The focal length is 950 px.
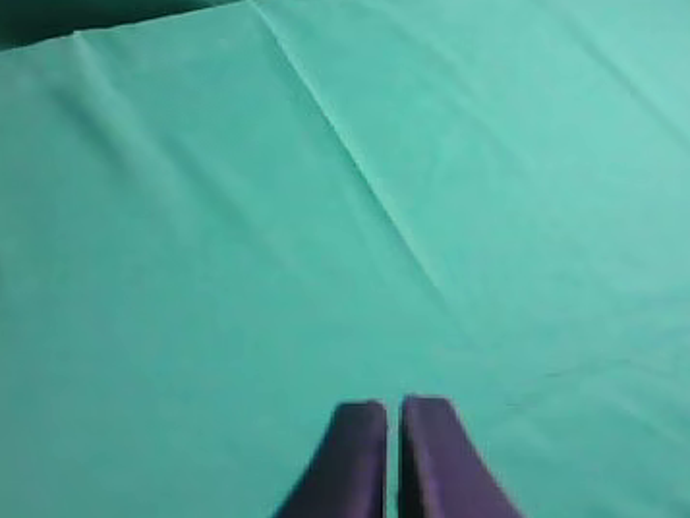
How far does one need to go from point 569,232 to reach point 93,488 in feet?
1.056

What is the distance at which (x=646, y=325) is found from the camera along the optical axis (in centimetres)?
56.6

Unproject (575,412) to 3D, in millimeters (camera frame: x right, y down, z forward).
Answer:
(127, 85, 525)

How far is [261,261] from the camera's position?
0.568 metres

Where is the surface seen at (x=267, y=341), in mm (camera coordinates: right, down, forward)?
(-43, 46, 534)

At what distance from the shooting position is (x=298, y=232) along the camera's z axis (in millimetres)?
583

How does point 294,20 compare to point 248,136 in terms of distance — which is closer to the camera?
point 248,136

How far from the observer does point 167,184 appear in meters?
0.596

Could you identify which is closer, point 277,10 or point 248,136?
point 248,136

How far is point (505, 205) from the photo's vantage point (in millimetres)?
613

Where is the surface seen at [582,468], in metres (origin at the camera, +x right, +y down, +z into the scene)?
(0.126, 0.111, 0.504)

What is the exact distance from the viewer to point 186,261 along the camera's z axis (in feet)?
1.845

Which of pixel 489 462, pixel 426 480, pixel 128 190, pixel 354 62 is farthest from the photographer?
pixel 354 62

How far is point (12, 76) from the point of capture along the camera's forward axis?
640 mm

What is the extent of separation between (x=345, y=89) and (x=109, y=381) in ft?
0.887

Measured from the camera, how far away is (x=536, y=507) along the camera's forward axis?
1.605ft

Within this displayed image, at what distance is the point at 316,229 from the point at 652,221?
22.2cm

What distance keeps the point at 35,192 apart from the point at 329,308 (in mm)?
193

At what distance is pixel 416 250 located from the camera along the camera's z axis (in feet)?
1.915

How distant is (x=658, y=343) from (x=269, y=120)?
0.287 metres

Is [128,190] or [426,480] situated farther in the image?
[128,190]

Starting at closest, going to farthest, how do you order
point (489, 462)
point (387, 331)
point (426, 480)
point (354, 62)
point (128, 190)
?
point (426, 480)
point (489, 462)
point (387, 331)
point (128, 190)
point (354, 62)

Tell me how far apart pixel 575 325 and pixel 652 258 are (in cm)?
8.1
